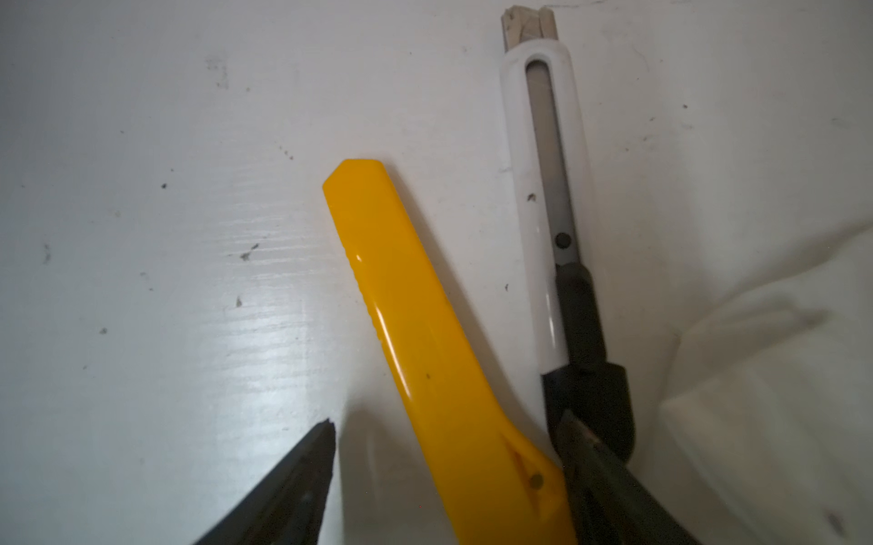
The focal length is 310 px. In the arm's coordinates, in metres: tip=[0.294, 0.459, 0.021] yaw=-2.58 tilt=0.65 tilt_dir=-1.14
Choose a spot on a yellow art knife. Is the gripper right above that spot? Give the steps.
Yellow art knife: at (410, 321)
Spot straight below the gripper: (444, 441)
Offset right in the image ~ -0.011 m
Offset up in the image ~ 0.034 m
Image right, in the arm's axes = (cos(yaw), sin(yaw)) = (cos(-2.58), sin(-2.58)) = (-0.846, -0.533)
Image up, in the arm's axes = (-sin(yaw), cos(yaw)) = (0.533, -0.846)
Move = offset right * image right + offset up * image up = -0.011 * (-0.846, -0.533) + 0.034 * (0.533, -0.846) = (0.027, -0.023) m
Goal = tip + move = (0.294, 0.459) + (0.027, -0.023) = (0.321, 0.436) m
Length of the move = sqrt(0.027**2 + (-0.023)**2) = 0.035 m
Lined up (within 0.02 m)? 0.035 >= 0.02, so no
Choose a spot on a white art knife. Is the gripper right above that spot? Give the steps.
White art knife: at (537, 189)
Spot straight below the gripper: (444, 441)
Offset right in the image ~ 0.033 m
Offset up in the image ~ 0.079 m
Image right, in the arm's axes = (cos(yaw), sin(yaw)) = (cos(-2.58), sin(-2.58)) = (-0.846, -0.533)
Image up, in the arm's axes = (-sin(yaw), cos(yaw)) = (0.533, -0.846)
Move = offset right * image right + offset up * image up = 0.033 * (-0.846, -0.533) + 0.079 * (0.533, -0.846) = (0.014, -0.084) m
Goal = tip + move = (0.294, 0.459) + (0.014, -0.084) = (0.308, 0.375) m
Length of the move = sqrt(0.014**2 + (-0.084)**2) = 0.085 m
Lined up (within 0.02 m)? 0.085 >= 0.02, so no
